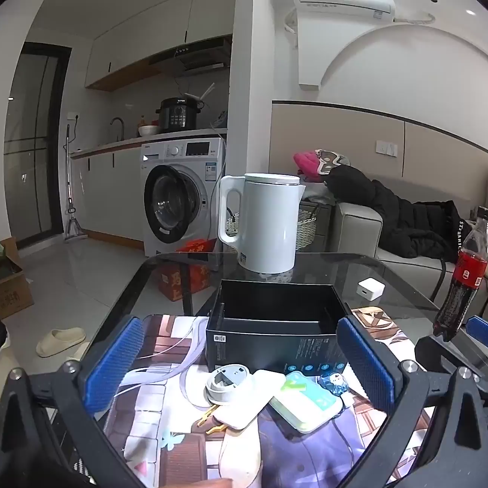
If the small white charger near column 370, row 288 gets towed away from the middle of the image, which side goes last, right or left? Left.
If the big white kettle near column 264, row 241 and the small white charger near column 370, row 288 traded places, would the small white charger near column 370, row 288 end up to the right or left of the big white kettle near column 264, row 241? Left.
